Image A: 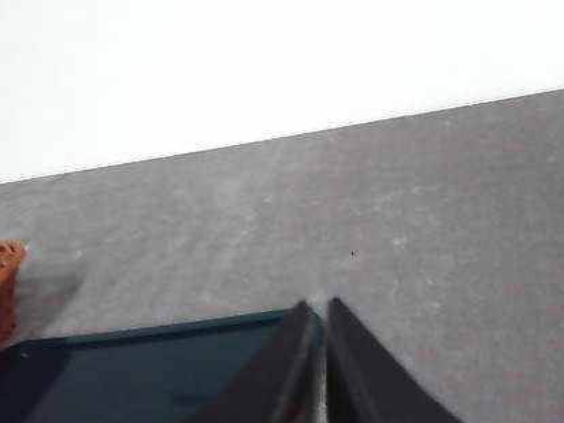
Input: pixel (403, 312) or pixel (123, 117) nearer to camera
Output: Pixel (403, 312).
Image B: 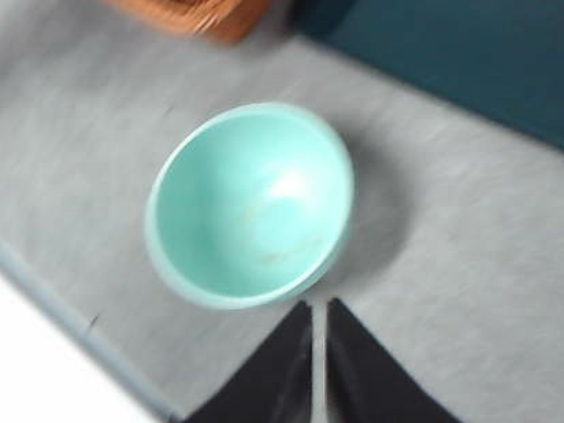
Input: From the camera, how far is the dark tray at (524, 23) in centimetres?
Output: 38.3 cm.
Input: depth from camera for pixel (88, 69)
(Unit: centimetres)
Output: 49.7 cm.
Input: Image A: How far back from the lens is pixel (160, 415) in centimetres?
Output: 40.6 cm.
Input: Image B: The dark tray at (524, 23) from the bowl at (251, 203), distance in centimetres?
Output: 21.1 cm.
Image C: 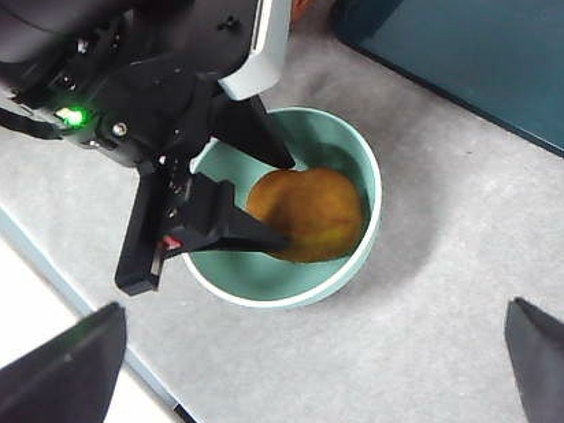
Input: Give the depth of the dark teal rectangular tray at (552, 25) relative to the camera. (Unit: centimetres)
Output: 38.4 cm.
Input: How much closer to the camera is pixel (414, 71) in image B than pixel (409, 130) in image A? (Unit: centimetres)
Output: 29.8 cm.
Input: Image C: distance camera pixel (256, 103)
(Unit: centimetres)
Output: 31.8 cm.
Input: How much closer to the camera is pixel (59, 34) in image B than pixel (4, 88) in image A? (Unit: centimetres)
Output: 28.9 cm.
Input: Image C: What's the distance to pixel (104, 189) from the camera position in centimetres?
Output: 45.0 cm.
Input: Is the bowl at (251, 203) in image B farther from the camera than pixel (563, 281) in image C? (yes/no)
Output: Yes.
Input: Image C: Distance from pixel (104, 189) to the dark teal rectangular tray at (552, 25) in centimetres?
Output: 32.5 cm.
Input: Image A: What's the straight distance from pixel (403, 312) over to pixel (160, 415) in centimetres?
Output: 17.3 cm.
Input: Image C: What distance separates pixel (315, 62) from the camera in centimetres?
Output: 43.5 cm.
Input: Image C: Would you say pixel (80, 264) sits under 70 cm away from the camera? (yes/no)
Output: Yes.
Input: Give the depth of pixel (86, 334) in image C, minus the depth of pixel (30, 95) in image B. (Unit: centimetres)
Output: -39.6 cm.
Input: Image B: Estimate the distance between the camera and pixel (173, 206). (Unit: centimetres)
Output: 36.9 cm.
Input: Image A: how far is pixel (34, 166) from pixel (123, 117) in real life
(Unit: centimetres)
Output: 15.7 cm.
